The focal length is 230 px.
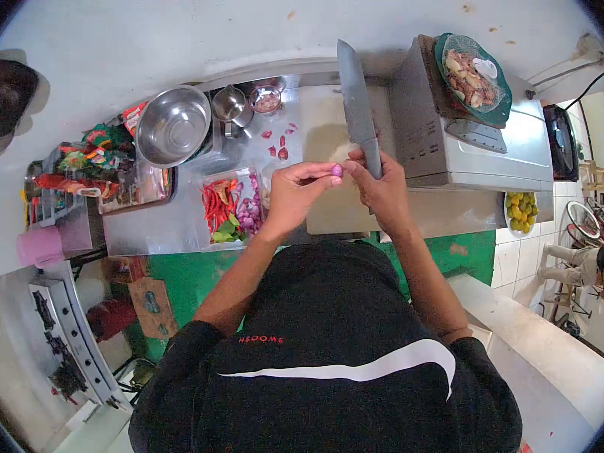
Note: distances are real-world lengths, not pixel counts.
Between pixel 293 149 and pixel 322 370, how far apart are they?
577 millimetres

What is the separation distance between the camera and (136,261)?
136.3 cm

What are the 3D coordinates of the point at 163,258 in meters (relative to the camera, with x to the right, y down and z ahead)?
(-0.942, 0.213, 1.380)

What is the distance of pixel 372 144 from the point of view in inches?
12.80

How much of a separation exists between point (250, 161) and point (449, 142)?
516 mm

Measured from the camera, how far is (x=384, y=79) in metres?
0.55

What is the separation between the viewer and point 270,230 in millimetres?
354

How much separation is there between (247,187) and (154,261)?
1188 mm

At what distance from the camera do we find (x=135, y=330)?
1.65 meters

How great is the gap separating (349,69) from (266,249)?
308 millimetres

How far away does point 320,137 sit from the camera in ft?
2.15

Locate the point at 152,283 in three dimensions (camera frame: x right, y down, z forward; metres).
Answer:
(-1.116, 0.422, 1.446)

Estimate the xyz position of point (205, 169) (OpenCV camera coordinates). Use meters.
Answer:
(-0.287, -0.171, 0.639)

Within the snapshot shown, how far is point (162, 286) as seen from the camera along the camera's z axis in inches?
56.98

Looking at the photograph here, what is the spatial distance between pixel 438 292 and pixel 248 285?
322mm

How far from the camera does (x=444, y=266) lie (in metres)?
1.37

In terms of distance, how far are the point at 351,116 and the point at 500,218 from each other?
752 millimetres

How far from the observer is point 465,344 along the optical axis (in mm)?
255
